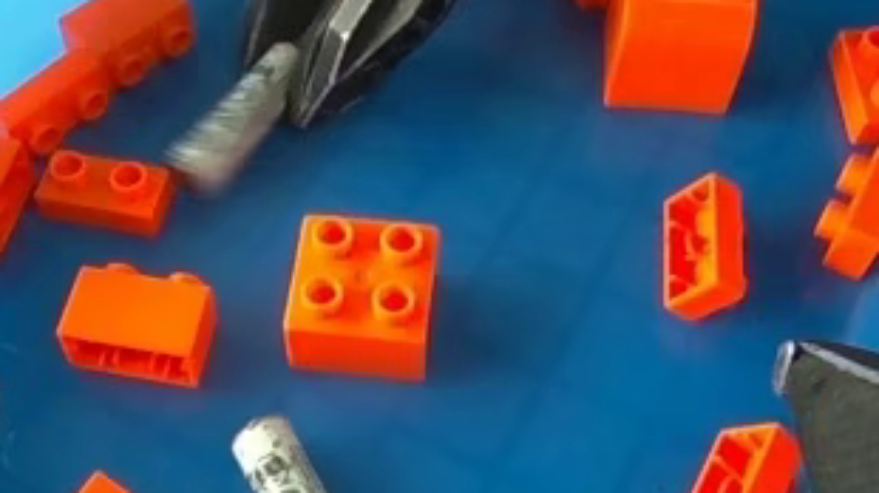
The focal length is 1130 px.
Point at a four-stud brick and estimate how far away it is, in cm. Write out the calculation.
Pixel: (361, 296)
Opposite edges: (352, 375), (369, 220)
Span in the image = sqrt((369 - 352)^2 + (375 - 220)^2) = 156 px
True span ≈ 3.4 cm
Depth = focal length * true span / span in the image = 1130 * 3.4 / 156 = 24.6 cm
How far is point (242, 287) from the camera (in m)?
0.257
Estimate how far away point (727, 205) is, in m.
0.241
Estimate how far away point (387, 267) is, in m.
0.238
